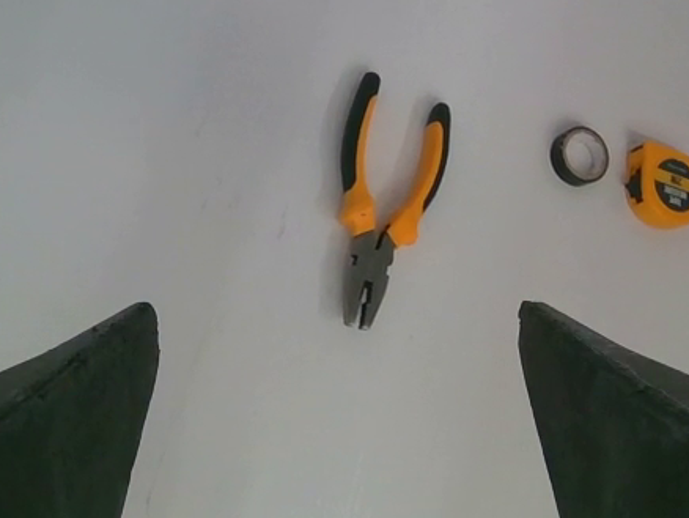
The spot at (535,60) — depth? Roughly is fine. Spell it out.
forty-five centimetres
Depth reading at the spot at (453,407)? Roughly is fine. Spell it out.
thirty-nine centimetres
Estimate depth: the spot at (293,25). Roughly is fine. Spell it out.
thirty-nine centimetres
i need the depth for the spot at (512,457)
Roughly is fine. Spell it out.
forty centimetres
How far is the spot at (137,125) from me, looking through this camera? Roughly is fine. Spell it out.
thirty-six centimetres
